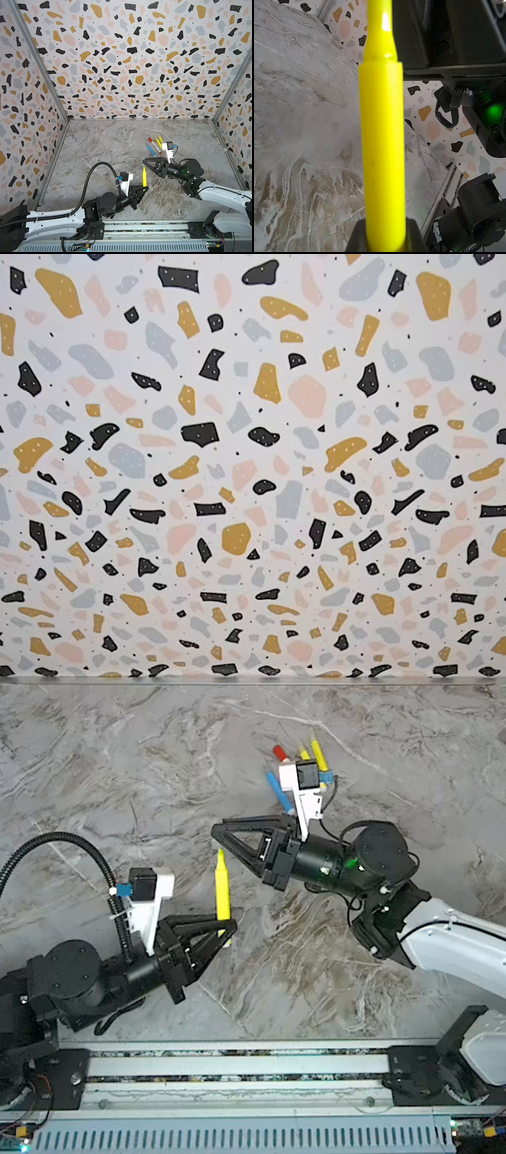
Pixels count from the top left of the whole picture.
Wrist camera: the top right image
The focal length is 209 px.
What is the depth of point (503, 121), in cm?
20.7
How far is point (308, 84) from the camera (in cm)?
47.1
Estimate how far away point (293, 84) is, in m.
0.438
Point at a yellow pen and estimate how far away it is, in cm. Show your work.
Pixel: (381, 128)
Opposite edges: (361, 130), (403, 128)
Size in pixels = sqrt((403 - 361)^2 + (130 - 128)^2) = 42 px
Actual size: about 1.5 cm
Depth = focal length * actual size / size in pixels = 209 * 1.5 / 42 = 7.5 cm
